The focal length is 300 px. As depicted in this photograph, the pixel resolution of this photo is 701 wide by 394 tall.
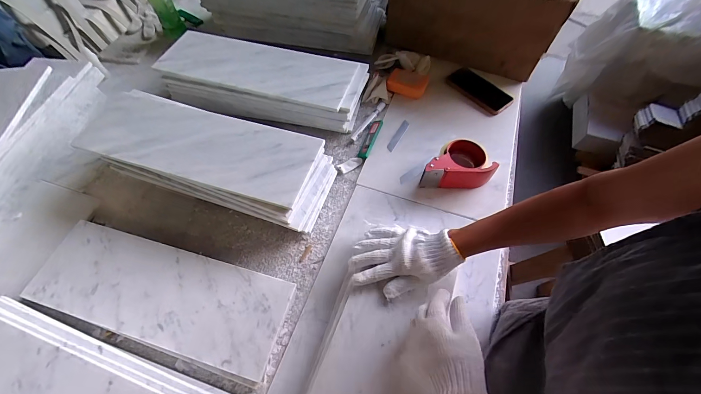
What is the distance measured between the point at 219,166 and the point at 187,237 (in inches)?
6.74

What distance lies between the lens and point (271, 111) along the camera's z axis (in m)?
0.72

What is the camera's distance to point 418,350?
15.48 inches

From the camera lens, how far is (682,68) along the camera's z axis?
4.242 feet

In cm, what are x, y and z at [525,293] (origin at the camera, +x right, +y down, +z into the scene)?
(71.6, 39.7, 123.1)

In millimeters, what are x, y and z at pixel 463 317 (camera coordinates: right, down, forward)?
(148, 158, 392)

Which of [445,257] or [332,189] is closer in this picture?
[445,257]

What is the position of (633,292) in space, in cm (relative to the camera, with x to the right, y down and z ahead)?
(17.8, 6.0, 18.9)

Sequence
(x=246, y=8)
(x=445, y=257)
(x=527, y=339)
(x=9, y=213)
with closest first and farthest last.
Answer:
(x=527, y=339)
(x=445, y=257)
(x=9, y=213)
(x=246, y=8)

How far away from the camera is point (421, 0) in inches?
29.55

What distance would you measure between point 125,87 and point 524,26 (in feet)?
3.55

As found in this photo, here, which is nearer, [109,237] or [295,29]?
[109,237]

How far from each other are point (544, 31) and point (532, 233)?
520mm

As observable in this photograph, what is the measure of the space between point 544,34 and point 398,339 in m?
0.71

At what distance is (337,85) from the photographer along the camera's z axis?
2.154 ft

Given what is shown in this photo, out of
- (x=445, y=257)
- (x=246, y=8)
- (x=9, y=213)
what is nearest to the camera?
(x=445, y=257)

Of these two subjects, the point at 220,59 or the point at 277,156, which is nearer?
the point at 277,156

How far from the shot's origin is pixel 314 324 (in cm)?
50.3

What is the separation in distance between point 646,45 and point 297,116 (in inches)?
58.73

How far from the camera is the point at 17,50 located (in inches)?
47.31

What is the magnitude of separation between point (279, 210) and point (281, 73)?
0.36 meters

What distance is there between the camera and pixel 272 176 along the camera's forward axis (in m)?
0.53

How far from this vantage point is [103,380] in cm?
40.9
